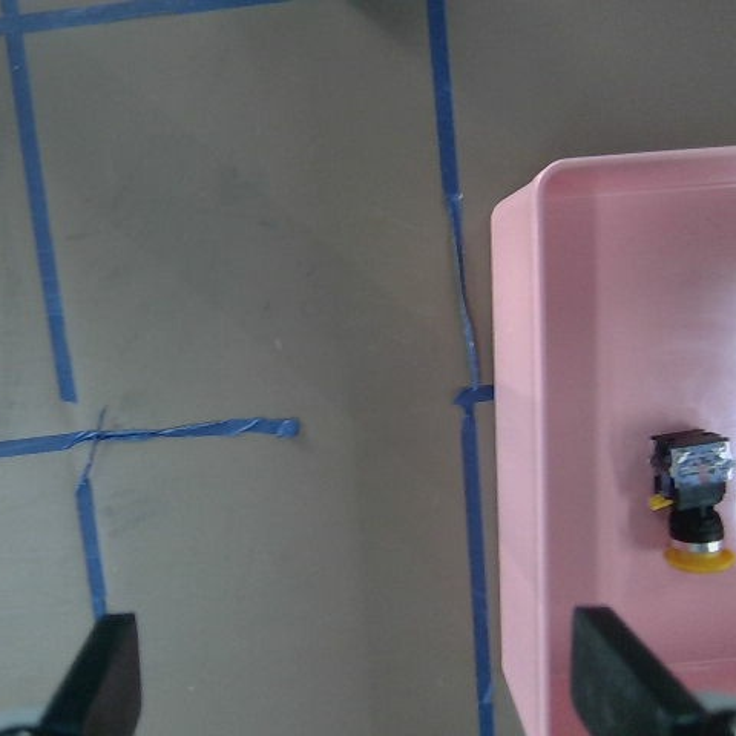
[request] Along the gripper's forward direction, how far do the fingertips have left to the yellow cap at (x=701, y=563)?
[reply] About 24.4 centimeters
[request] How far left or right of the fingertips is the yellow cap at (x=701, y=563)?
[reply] 21.8 centimeters right
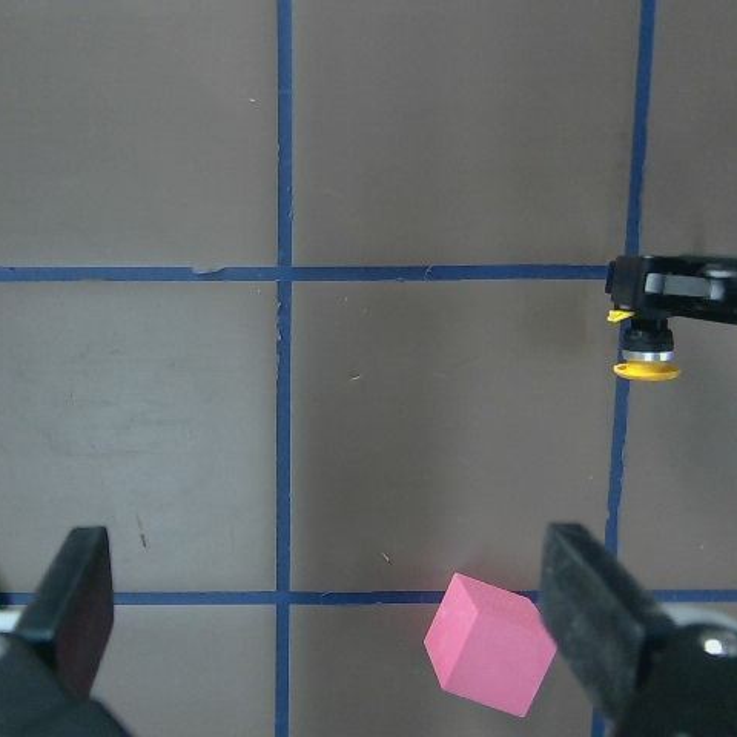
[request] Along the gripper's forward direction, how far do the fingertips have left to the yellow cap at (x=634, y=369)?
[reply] About 28.4 centimeters
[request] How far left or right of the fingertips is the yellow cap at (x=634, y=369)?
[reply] 20.2 centimeters right
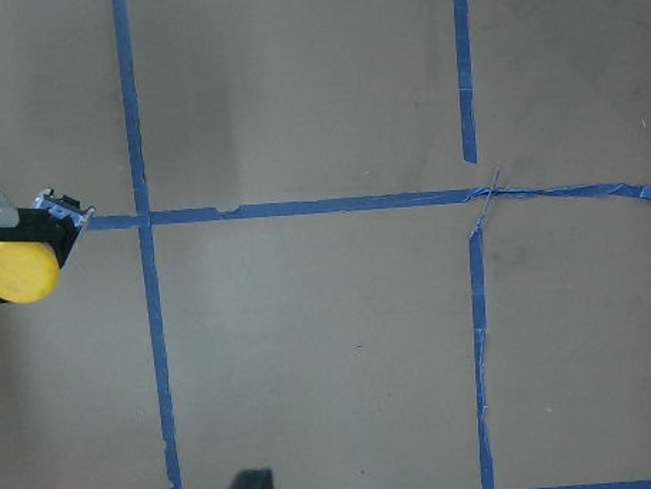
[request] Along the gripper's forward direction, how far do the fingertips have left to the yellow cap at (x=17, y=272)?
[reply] About 18.8 centimeters
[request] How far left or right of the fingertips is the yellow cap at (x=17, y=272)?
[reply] 22.6 centimeters left
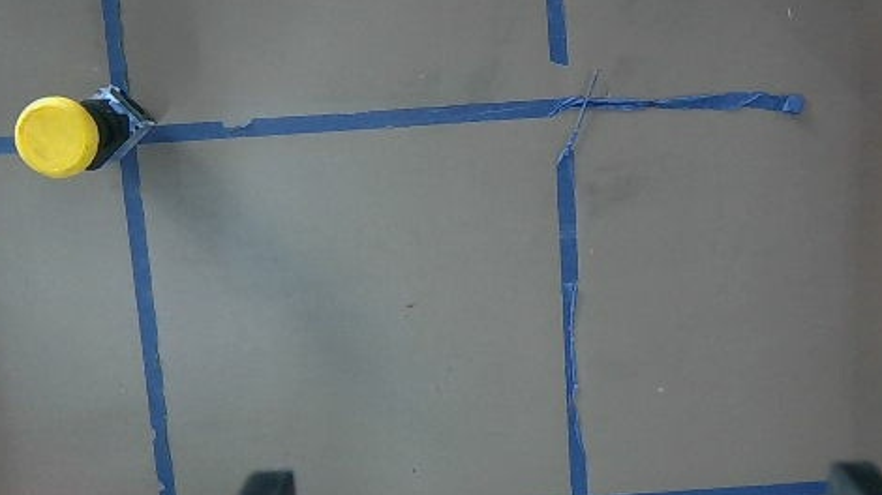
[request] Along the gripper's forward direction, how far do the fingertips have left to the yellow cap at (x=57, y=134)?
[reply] About 24.9 centimeters
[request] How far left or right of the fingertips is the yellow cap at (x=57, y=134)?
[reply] 21.6 centimeters left
